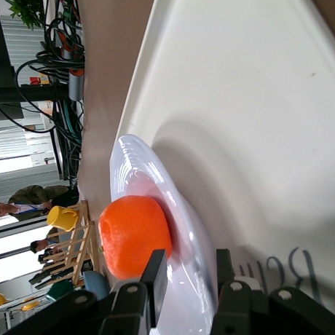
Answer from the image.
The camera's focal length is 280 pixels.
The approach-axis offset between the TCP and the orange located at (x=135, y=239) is 4.4 centimeters.
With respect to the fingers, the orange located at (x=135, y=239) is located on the left.
